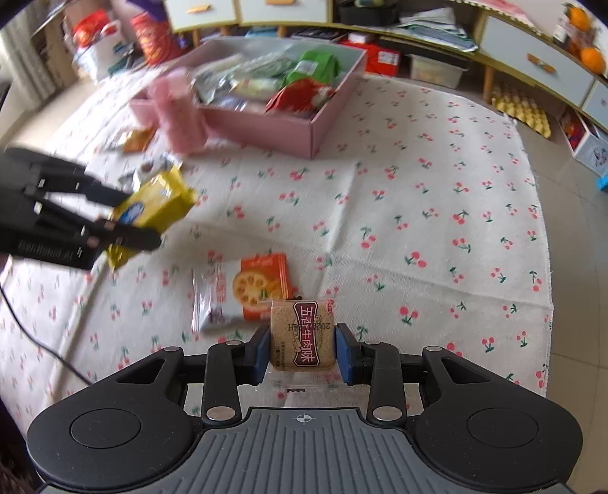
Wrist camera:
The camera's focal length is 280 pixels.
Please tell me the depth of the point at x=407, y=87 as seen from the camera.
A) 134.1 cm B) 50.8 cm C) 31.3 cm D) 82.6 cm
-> C
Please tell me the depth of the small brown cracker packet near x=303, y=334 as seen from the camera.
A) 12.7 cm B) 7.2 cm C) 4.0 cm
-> A
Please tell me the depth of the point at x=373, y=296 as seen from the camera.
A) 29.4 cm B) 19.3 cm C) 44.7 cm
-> B
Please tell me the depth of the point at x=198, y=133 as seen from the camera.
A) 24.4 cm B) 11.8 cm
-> A
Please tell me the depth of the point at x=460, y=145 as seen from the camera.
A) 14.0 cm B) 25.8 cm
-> B
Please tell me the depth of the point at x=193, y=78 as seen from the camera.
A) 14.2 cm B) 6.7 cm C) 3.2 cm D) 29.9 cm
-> D
